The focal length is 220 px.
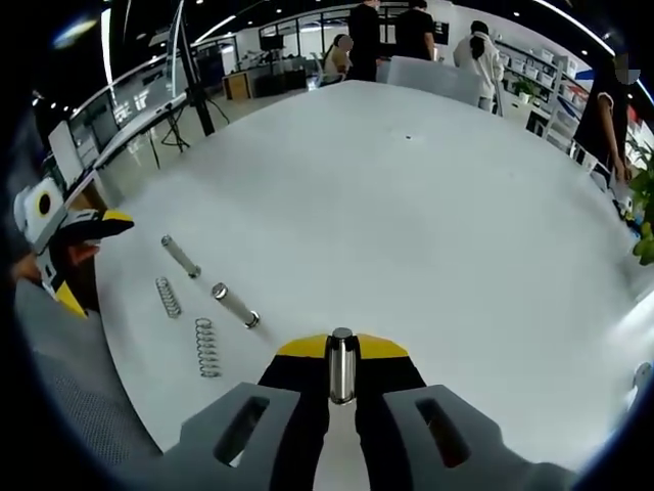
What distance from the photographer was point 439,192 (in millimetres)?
263

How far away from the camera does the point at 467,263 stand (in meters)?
0.191

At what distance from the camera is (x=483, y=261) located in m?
0.190

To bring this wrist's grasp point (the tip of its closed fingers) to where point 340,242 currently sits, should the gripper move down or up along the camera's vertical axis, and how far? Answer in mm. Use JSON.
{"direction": "up", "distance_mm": 60}

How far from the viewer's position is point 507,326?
14.2 cm

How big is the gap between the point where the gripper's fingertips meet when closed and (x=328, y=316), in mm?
44

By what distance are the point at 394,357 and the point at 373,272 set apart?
11.6 centimetres

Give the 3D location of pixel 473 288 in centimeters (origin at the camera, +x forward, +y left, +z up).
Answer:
(17.2, -13.1, -4.6)

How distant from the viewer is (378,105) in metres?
0.539

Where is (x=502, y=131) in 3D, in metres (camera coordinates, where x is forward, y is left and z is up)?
(0.479, -0.544, 0.357)

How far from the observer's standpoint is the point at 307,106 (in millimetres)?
552

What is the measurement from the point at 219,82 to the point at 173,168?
5.129 m

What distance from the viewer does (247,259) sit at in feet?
0.688

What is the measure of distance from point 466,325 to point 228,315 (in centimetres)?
21.0

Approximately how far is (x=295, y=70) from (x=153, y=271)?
16.091 feet

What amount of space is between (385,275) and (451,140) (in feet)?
1.218

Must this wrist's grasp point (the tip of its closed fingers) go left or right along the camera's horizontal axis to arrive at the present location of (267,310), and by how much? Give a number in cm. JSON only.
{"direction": "left", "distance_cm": 6.3}

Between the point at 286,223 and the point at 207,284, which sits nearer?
the point at 207,284

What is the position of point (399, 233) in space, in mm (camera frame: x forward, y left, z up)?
(221, -67, 8)

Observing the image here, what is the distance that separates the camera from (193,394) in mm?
119

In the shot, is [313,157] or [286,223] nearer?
[286,223]

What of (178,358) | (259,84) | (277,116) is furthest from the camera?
(259,84)

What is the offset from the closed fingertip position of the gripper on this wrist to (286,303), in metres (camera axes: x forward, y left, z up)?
(0.053, 0.046, 0.008)

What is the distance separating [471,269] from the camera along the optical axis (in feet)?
0.609

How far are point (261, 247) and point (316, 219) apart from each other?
0.068 metres

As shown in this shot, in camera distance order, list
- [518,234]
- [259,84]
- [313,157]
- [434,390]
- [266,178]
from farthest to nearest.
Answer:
[259,84], [313,157], [266,178], [518,234], [434,390]

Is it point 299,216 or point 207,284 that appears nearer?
point 207,284
